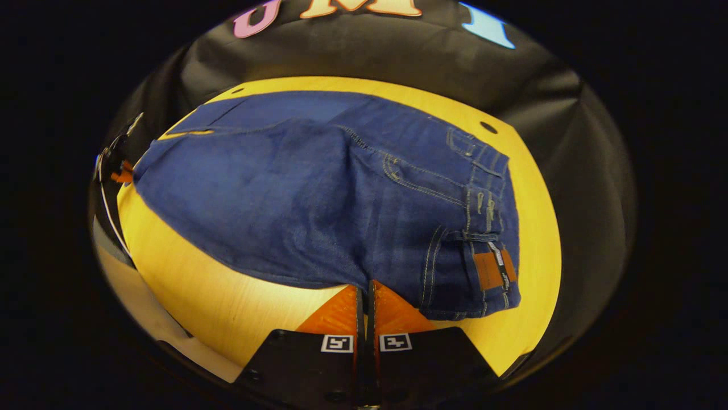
Q1. How far away from the viewer does pixel (315, 144) sit?
[1] 8.4 inches [2] 15.0 inches
A1. 1

Q2. Is pixel (238, 96) farther from the camera than pixel (292, 201), or is it the other way around?
[1] pixel (238, 96) [2] pixel (292, 201)
A2. 1

Q3. The waistband located at (489, 228) nearer to the lens than pixel (329, 121)?
[1] Yes [2] No
A3. 1

Q4. Say which is more distant from the camera: pixel (288, 127) or pixel (303, 180).
[1] pixel (303, 180) [2] pixel (288, 127)
A4. 2

Q5. How far from the camera would you say the jeans located at (296, 193) is?
[1] 7.1 inches [2] 11.6 inches
A5. 1

Q6. What distance is pixel (252, 180) from the camera at?
[1] 7.6 inches [2] 67.0 inches [3] 15.6 inches [4] 32.4 inches
A6. 1

